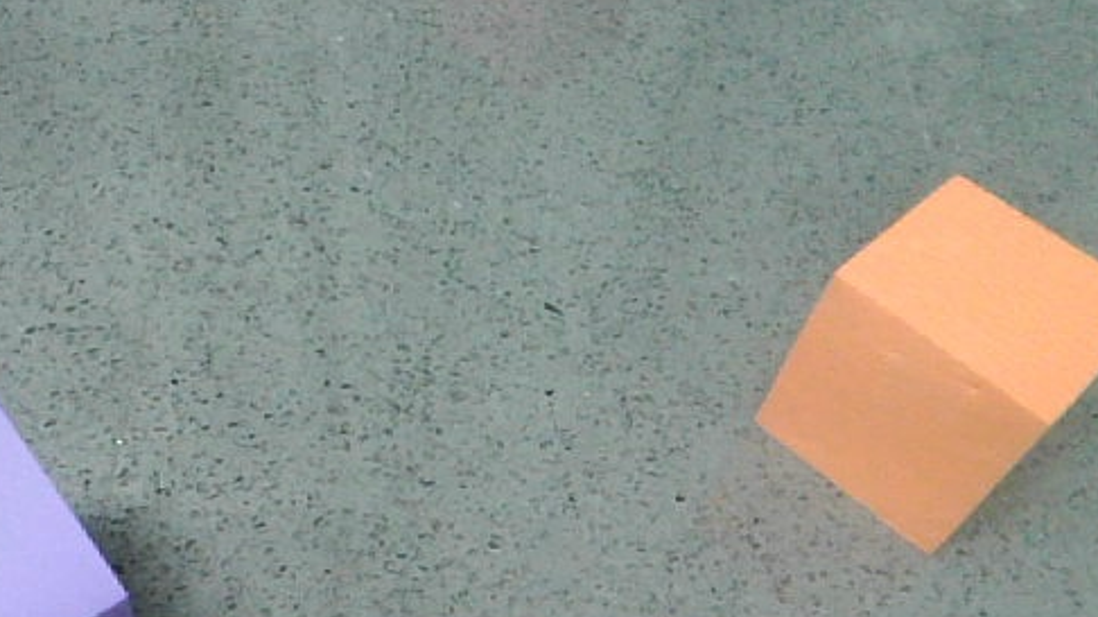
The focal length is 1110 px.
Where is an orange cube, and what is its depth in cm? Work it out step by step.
Position in the image: (965, 331)
Edge pixels: (838, 271), (1043, 430)
Span in pixels = sqrt((1043 - 838)^2 + (430 - 271)^2) = 259 px
Actual span ≈ 5.9 cm
Distance = focal length * actual span / span in pixels = 1110 * 5.9 / 259 = 25.3 cm
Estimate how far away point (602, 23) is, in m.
0.437
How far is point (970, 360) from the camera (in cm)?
26.4
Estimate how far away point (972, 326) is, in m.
0.270
